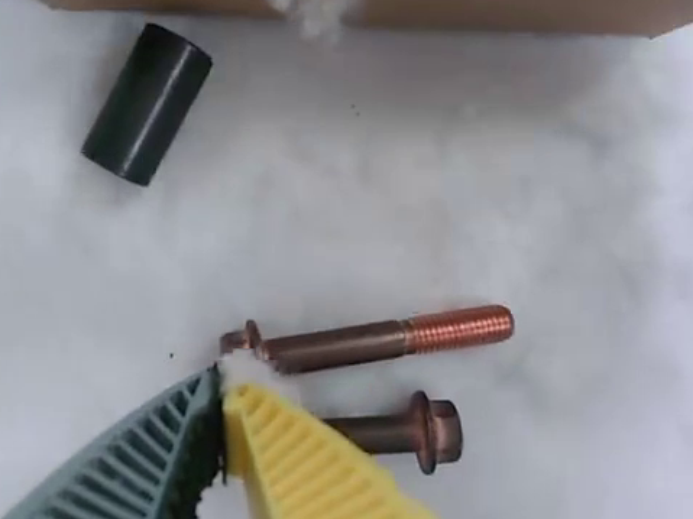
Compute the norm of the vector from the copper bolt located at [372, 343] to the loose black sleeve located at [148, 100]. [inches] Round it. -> Estimated: 3 in.
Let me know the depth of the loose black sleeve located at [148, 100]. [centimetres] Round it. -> Approximately 16 cm.
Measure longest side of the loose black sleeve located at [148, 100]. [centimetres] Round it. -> I make the loose black sleeve located at [148, 100] about 4 cm.
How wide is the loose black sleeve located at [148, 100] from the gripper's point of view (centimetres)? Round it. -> I'd put it at 2 cm.
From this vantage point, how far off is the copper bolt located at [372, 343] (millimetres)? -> The camera is 169 mm from the copper bolt located at [372, 343].
